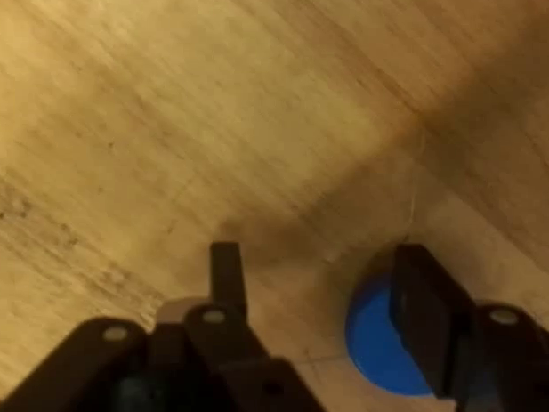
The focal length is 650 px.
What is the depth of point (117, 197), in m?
0.191
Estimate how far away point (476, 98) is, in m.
0.173
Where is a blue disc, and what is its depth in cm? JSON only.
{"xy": [378, 353], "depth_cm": 18.3}
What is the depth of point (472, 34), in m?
0.169
